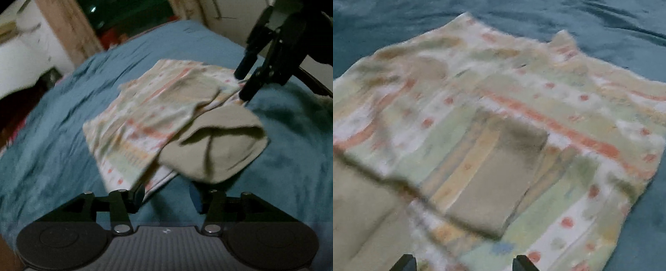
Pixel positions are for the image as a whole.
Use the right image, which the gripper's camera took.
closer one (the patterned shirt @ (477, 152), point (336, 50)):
The patterned shirt @ (477, 152)
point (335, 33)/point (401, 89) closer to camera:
Point (401, 89)
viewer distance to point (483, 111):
27 centimetres
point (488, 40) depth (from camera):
39 centimetres
